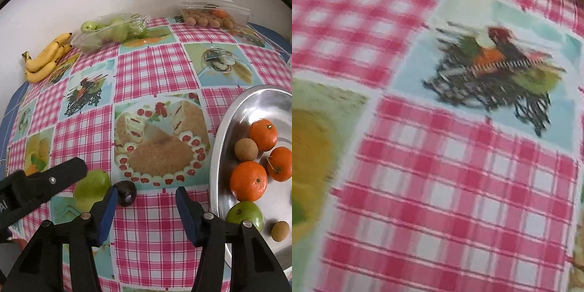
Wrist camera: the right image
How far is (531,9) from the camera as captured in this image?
0.23m

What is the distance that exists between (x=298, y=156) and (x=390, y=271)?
76mm

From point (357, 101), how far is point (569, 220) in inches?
5.43

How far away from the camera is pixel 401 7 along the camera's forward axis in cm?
20.8

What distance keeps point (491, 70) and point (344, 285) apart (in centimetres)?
15.3

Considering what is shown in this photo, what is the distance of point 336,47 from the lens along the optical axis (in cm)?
18.3

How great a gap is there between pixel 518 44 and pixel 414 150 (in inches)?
4.59

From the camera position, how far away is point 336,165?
14.9cm

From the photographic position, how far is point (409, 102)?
0.17 meters

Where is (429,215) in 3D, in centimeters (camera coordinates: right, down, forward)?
(-0.4, 3.4, 14.6)

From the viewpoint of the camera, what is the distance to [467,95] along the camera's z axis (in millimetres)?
182

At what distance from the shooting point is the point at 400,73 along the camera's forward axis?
181 mm

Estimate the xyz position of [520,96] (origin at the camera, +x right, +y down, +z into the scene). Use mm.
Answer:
(51, -33, 190)

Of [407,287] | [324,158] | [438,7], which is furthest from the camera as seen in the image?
[438,7]

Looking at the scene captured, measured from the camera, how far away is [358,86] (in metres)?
0.17

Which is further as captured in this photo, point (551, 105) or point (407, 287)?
point (551, 105)

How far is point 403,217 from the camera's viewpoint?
0.470 feet

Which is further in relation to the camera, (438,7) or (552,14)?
(552,14)

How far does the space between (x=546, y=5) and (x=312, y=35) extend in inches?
7.46

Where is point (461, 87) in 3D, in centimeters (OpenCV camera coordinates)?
(1.3, -3.6, 18.4)

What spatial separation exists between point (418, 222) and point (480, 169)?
44mm

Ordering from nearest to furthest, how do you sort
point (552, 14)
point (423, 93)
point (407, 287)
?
point (407, 287) → point (423, 93) → point (552, 14)

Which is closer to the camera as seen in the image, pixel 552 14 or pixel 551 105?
pixel 551 105
